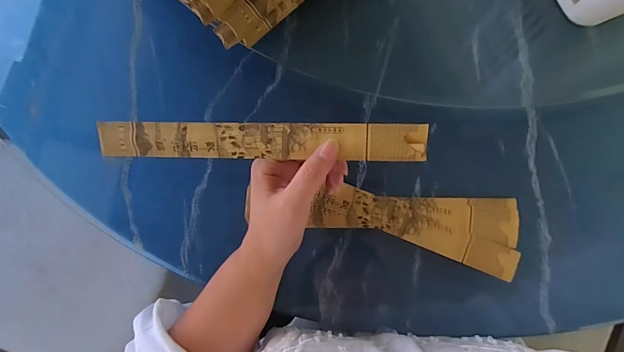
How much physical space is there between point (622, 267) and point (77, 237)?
87.8 cm

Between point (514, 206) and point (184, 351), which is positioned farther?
point (514, 206)

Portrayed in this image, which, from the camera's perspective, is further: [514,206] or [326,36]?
[326,36]

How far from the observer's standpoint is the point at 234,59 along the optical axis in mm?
397

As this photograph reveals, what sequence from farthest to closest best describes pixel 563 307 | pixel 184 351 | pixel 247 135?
pixel 563 307, pixel 184 351, pixel 247 135

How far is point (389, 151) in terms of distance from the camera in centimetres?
26.5

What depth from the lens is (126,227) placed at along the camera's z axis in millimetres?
384

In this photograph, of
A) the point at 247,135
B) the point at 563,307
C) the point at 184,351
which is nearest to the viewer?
the point at 247,135

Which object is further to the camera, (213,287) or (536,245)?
(536,245)

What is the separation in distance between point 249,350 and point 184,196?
0.552ft

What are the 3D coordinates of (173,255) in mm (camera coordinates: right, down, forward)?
(-146, 84, 375)

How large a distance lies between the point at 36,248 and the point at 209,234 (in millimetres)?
581

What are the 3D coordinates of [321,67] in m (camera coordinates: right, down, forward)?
(0.010, -0.120, 0.392)

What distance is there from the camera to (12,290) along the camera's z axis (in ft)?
2.349

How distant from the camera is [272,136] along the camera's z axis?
27.3 cm

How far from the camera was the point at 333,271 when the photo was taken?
1.186ft

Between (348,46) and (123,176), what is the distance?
0.284 metres

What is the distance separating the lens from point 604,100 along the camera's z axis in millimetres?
365

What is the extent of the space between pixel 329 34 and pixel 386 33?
63 mm

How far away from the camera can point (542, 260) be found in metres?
0.350

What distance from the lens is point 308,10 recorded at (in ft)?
1.299

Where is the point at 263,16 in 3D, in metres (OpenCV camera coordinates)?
(-0.047, -0.157, 0.348)

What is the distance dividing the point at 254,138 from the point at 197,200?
0.142 meters
